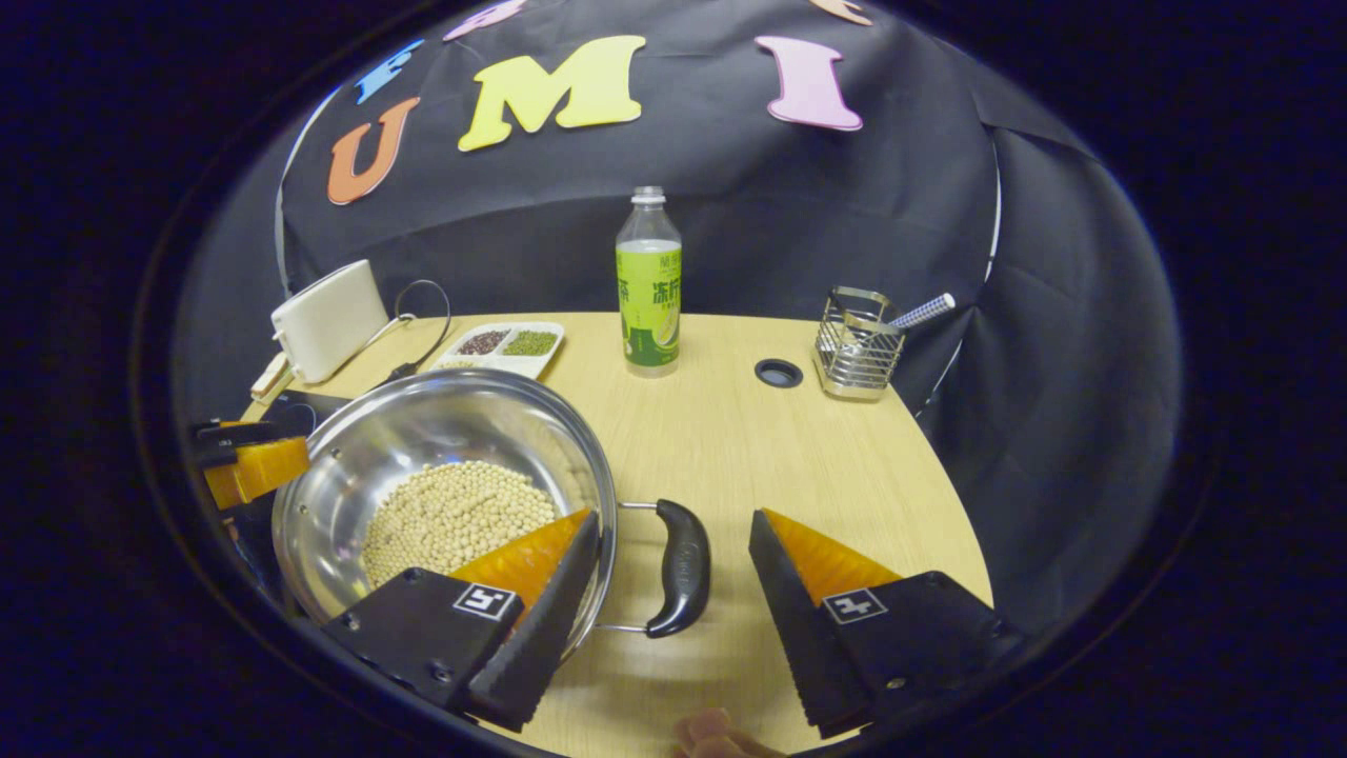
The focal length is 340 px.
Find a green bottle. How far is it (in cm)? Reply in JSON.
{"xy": [647, 238], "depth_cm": 27.8}
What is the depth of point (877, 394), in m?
0.312
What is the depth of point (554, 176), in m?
0.456
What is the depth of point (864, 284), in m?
0.554
